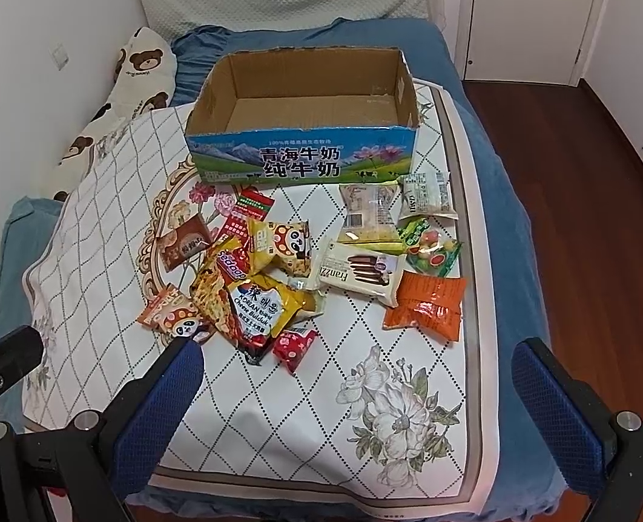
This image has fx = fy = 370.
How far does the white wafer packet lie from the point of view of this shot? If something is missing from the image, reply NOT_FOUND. Approx. 18.5in.
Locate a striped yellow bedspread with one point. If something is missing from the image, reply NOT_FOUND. NOT_FOUND
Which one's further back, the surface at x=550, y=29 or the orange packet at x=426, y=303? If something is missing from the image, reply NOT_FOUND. The surface at x=550, y=29.
